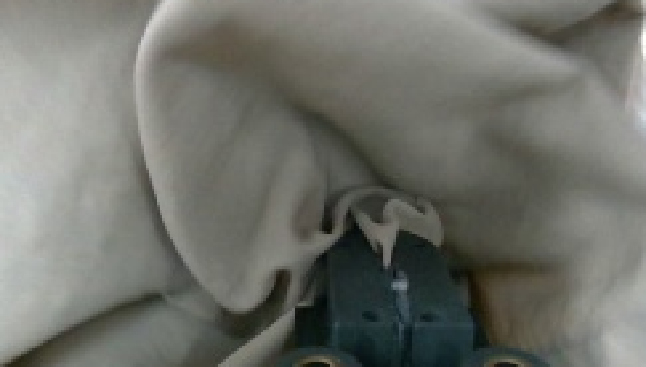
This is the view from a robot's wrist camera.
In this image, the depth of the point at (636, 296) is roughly 10.0 cm.
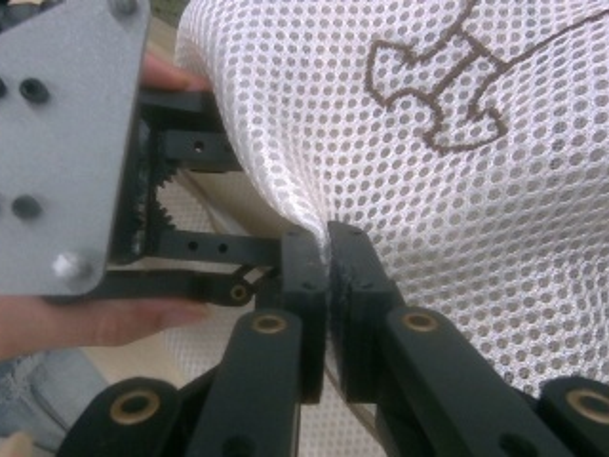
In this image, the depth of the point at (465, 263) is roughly 13.5 cm.
